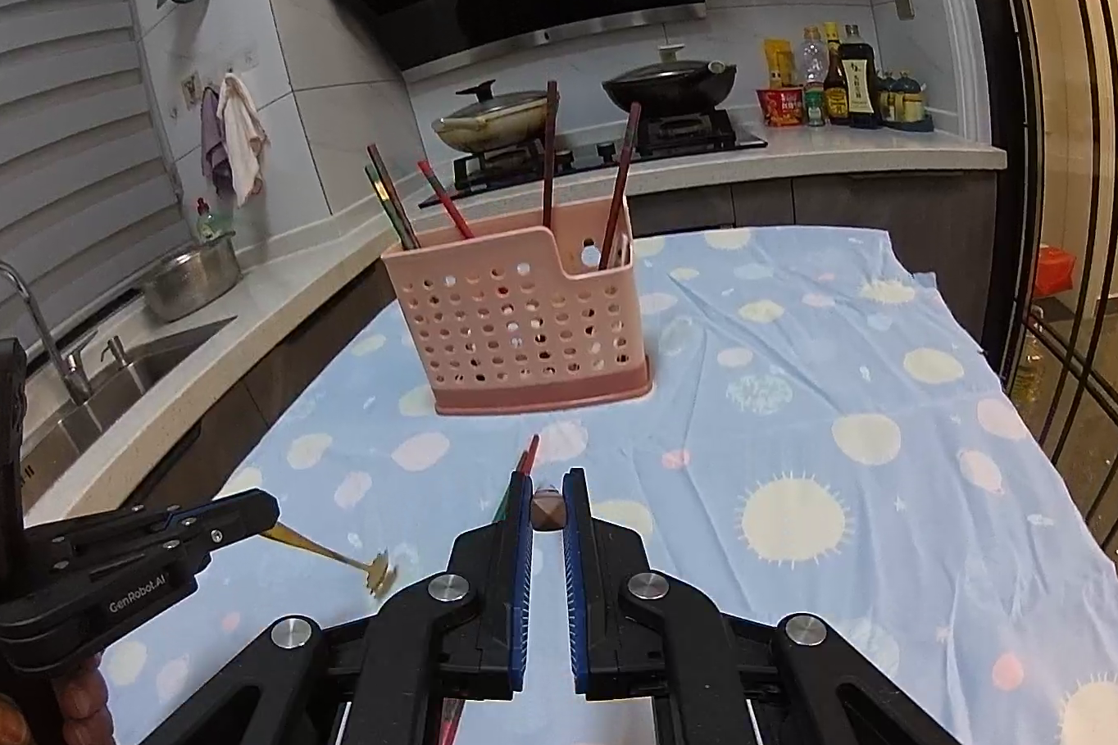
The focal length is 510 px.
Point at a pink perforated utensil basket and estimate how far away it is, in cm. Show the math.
Position in the image: (515, 338)
Edge pixels: (410, 331), (637, 296)
Apparent size = √((637 - 410)² + (331 - 296)²) = 230 px
Actual size ≈ 18.1 cm
Depth = focal length × actual size / apparent size = 510 × 18.1 / 230 = 40.1 cm
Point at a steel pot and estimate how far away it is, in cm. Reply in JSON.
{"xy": [191, 284], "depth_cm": 86.3}
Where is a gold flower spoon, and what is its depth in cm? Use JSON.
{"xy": [378, 574], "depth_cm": 28.2}
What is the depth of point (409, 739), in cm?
4.6
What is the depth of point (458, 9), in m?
1.115
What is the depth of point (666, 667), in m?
0.060
